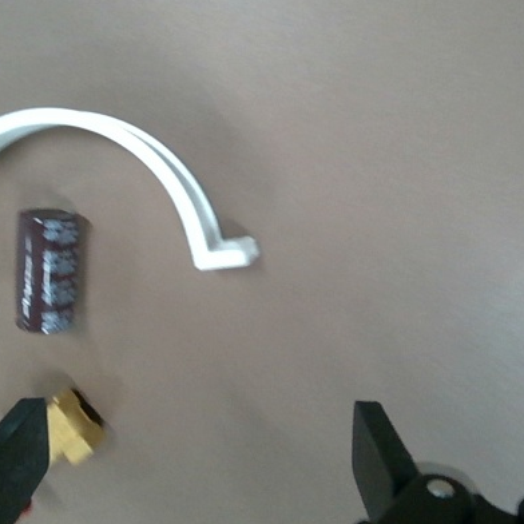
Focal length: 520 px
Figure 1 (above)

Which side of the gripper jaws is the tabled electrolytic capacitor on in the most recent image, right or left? Left
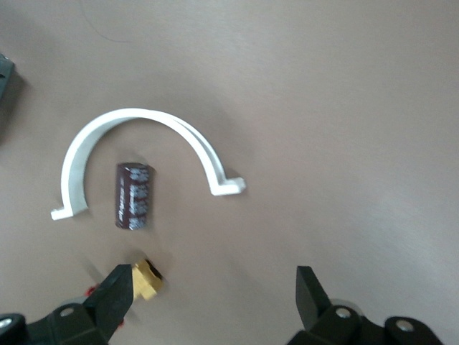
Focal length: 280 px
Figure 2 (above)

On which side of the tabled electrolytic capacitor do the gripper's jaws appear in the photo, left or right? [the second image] Right
